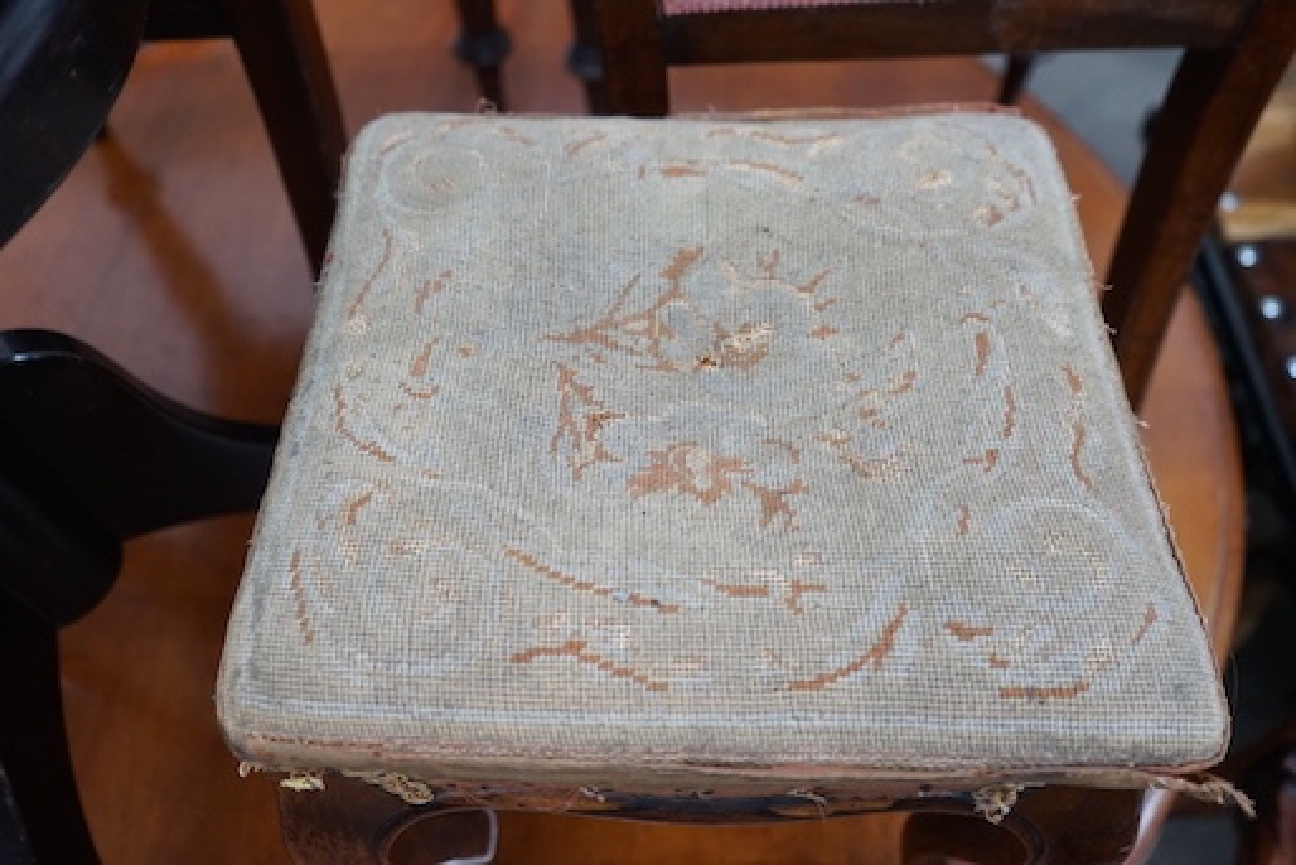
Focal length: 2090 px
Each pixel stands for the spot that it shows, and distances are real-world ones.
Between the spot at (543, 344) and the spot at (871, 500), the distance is 0.176 m.
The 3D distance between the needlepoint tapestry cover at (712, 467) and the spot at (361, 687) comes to 0.187 m.
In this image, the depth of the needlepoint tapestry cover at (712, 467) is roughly 0.942 m.
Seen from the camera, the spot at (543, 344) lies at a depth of 0.986 m.
